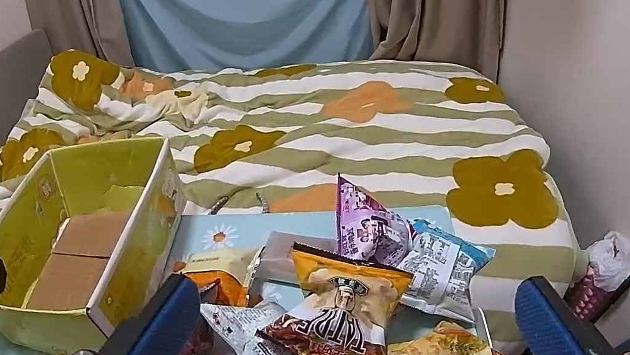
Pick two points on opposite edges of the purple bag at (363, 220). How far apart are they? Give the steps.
Real span ≈ 8.7 cm
Edges: (336, 218), (409, 224)
Span in the image = √((409 − 336)² + (224 − 218)²) = 73 px
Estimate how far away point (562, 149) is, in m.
1.06
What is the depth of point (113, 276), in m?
0.31
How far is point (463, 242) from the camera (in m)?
0.41
